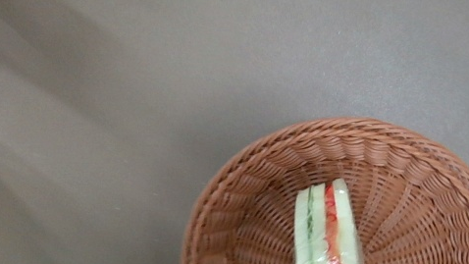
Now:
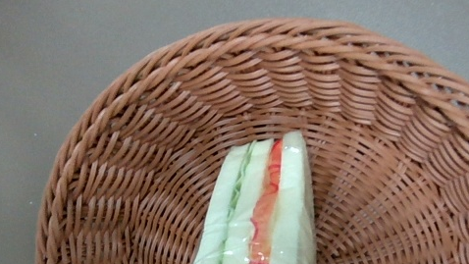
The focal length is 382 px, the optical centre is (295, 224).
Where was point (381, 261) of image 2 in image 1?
[401, 250]
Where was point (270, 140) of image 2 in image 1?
[323, 184]
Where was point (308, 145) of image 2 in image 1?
[347, 184]
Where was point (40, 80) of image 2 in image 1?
[157, 158]
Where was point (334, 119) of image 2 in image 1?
[360, 164]
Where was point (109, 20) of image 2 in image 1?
[201, 114]
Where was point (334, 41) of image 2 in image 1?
[360, 130]
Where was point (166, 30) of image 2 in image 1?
[241, 117]
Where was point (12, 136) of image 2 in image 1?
[140, 197]
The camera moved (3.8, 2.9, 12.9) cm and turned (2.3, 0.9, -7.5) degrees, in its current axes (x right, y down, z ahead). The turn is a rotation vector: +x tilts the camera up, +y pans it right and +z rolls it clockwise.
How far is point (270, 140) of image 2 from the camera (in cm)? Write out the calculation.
Same point in image 1: (323, 184)
Lens distortion: small
Without the rotation = (323, 184) rotated by (-2.3, -0.9, 7.5) degrees = (321, 203)
Parallax in y = 203 - 140 = 63 px
Pixels from centre = 203 - 224 = -21 px
Depth = (focal length · move down - pixels from centre · move ahead) / parallax = (382 · 2.9 - (-21) · 12.9) / 63 = (1107.8 - (-270.9)) / 63 = 1378.7 / 63 = 21.9 cm
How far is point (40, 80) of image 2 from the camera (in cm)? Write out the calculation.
Same point in image 1: (157, 158)
Lens distortion: small
Without the rotation = (157, 158) rotated by (-2.3, -0.9, 7.5) degrees = (160, 156)
Parallax in x = 160 - 40 = 120 px
Pixels from centre = 160 - 295 = -135 px
Depth = (focal length · move right - pixels from centre · move ahead) / parallax = (382 · 3.8 - (-135) · 12.9) / 120 = (1451.6 - (-1741.5)) / 120 = 3193.1 / 120 = 26.6 cm
